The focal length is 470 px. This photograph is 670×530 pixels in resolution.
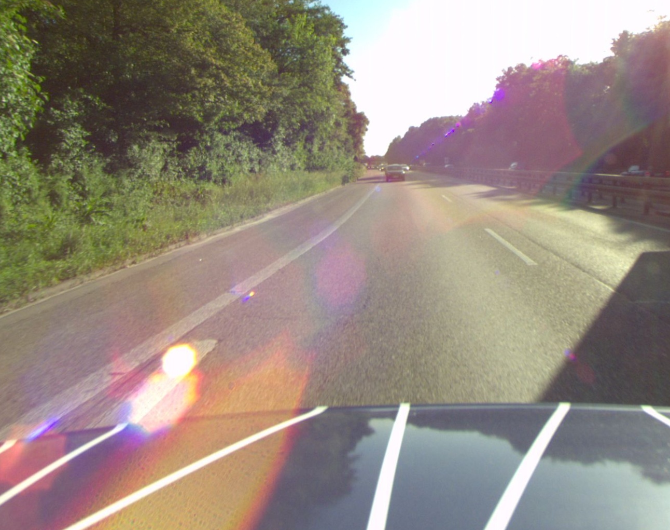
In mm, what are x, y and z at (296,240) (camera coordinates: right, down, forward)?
(-805, -625, 11374)

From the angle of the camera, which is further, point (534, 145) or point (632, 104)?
point (534, 145)

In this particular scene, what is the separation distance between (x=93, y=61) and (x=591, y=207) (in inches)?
636

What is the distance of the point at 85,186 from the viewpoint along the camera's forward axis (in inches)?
522

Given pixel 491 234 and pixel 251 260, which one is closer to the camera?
pixel 251 260

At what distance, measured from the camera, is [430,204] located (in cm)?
1857

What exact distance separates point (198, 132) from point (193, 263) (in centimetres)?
1346

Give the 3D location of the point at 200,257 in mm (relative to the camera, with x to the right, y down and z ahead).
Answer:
(-2489, -220, 9807)

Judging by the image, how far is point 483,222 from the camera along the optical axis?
499 inches

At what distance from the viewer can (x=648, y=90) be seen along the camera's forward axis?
3201 centimetres

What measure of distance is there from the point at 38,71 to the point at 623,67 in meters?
49.8

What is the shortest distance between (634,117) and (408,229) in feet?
107

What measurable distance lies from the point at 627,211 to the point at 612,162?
3313 centimetres

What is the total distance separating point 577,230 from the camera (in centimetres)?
1026

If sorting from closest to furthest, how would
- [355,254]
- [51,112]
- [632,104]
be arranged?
[355,254] < [51,112] < [632,104]

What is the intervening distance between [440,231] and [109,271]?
686cm

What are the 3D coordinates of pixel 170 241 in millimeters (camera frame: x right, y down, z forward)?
(-3285, -572, 10496)

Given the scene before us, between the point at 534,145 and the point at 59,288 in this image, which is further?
the point at 534,145

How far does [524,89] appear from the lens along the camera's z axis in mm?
68079

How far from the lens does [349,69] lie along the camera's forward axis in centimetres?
3681

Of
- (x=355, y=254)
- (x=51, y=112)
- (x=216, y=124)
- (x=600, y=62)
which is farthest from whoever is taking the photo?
(x=600, y=62)

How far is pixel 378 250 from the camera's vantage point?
31.1ft

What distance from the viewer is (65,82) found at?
14752 mm
